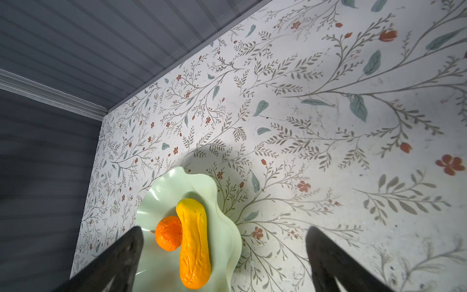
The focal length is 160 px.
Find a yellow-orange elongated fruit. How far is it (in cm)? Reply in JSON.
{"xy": [195, 264], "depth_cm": 23.7}
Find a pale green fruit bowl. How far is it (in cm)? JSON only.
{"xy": [177, 186], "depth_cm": 28.8}
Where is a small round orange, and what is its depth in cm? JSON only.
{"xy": [169, 226], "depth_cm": 27.8}
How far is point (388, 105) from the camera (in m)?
0.18
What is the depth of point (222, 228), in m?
0.26
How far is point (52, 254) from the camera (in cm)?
55.8
